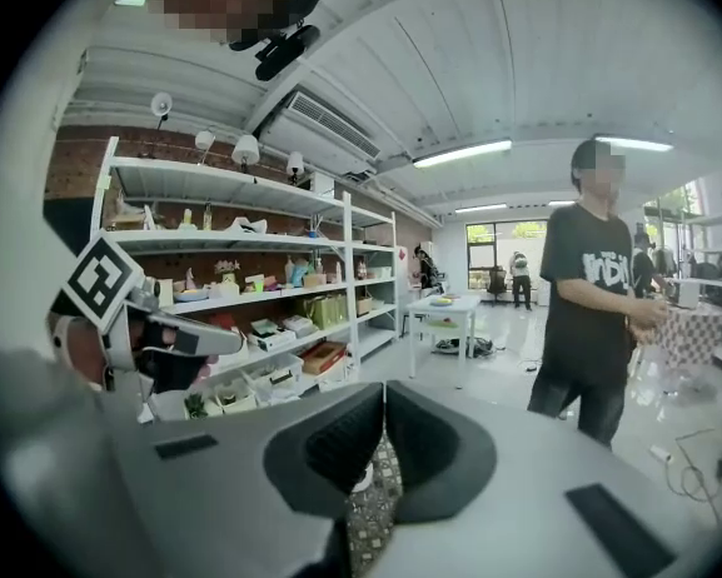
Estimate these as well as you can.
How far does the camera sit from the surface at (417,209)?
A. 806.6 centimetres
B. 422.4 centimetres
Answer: B
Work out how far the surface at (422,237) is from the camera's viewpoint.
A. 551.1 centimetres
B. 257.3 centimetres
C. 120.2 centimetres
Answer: A
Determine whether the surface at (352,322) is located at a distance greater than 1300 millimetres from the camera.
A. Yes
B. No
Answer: A
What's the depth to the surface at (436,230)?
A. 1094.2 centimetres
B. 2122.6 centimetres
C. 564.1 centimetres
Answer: C
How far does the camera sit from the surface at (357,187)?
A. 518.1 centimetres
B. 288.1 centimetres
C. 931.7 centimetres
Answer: B
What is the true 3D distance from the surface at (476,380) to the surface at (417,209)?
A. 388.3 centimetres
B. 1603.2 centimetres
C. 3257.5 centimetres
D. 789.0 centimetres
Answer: A
